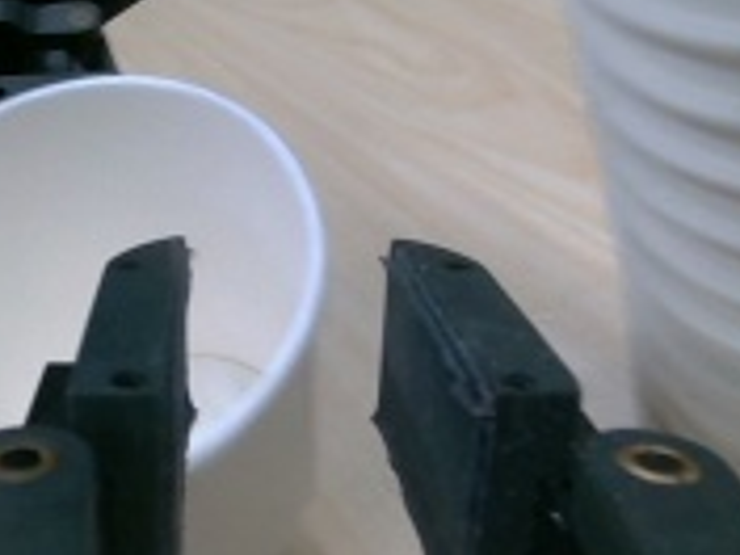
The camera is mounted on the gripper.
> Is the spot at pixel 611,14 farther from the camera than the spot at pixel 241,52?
nope
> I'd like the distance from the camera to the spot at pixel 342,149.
It's about 36.2 cm away.
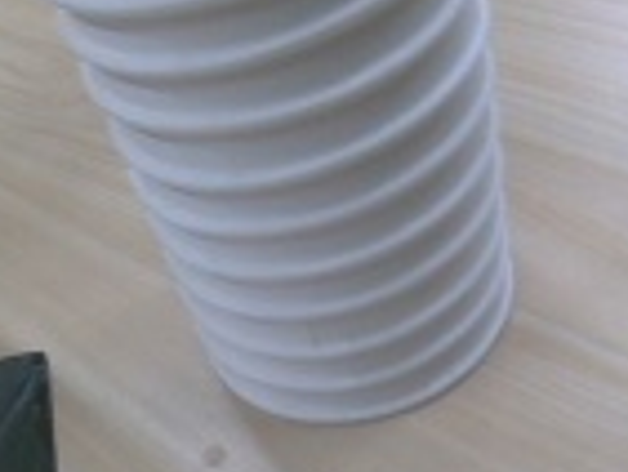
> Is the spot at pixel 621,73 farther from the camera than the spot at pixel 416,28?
yep
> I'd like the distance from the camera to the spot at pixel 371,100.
It's about 18.8 cm away.
